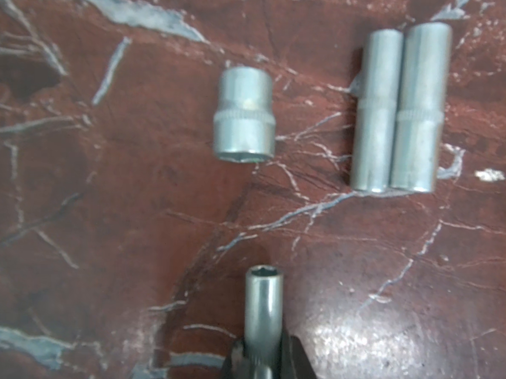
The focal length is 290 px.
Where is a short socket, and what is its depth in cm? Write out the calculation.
Pixel: (244, 117)
Opposite edges: (214, 114), (273, 114)
Apparent size = 273 − 214 = 59 px
Real size ≈ 1.6 cm
Distance = focal length × real size / apparent size = 290 × 1.6 / 59 = 7.9 cm
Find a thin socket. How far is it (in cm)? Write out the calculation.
Pixel: (428, 43)
Opposite edges: (399, 103), (444, 109)
Apparent size = √((444 − 399)² + (109 − 103)²) = 45 px
Real size ≈ 1.3 cm
Distance = focal length × real size / apparent size = 290 × 1.3 / 45 = 8.4 cm
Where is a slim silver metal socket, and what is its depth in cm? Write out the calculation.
Pixel: (264, 277)
Opposite edges: (245, 346), (280, 347)
Apparent size = √((280 − 245)² + (347 − 346)²) = 35 px
Real size ≈ 1.1 cm
Distance = focal length × real size / apparent size = 290 × 1.1 / 35 = 9.1 cm
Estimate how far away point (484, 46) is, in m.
0.103
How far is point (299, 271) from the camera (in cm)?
9.9
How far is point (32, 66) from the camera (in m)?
0.086
